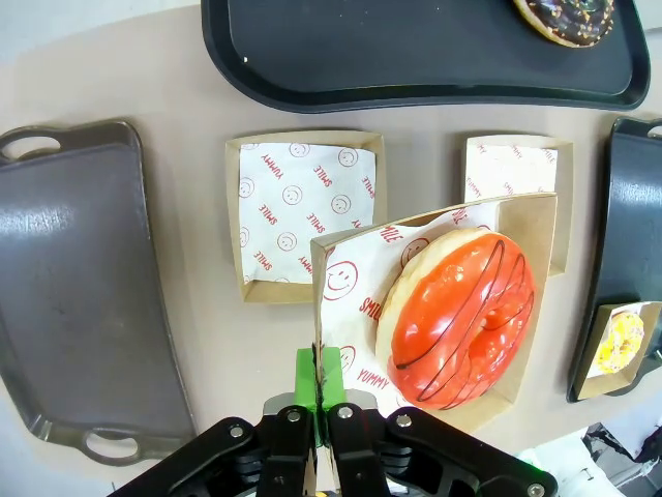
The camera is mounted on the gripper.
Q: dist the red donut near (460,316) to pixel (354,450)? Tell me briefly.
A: Roughly 3.3 in.
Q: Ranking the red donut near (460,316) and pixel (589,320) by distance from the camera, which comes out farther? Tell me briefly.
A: It's pixel (589,320).
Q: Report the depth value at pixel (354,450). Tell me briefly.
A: About 3.2 in from the camera.
